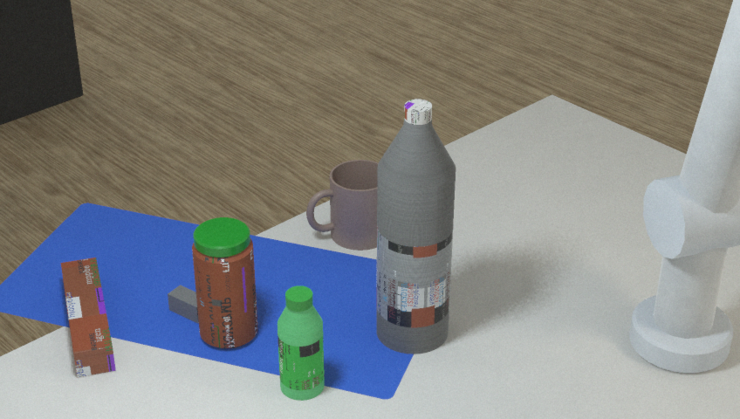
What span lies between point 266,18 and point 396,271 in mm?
2917

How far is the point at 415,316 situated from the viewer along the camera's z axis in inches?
56.65

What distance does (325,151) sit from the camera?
344.6 centimetres

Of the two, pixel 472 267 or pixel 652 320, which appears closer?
pixel 652 320

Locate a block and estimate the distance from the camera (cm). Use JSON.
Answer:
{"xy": [183, 303], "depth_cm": 151.6}

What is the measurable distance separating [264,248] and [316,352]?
31.6cm

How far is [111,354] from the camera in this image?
142.8 cm

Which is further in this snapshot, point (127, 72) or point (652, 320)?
point (127, 72)

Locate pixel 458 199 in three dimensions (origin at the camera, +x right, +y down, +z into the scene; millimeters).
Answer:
(127, -14, 1763)

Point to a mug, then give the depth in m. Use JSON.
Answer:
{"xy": [350, 205], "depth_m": 1.618}

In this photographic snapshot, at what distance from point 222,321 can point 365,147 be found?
2.050 m

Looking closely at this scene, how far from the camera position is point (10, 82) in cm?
353.0

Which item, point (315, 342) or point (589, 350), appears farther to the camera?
point (589, 350)

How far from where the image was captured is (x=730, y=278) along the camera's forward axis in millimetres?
1603

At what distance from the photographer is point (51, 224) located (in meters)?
3.128

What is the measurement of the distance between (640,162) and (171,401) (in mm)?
830

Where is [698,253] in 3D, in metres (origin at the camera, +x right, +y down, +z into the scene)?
(0.367, 0.049, 1.376)

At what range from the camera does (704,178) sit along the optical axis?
1316 mm

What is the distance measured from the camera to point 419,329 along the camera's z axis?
1450mm
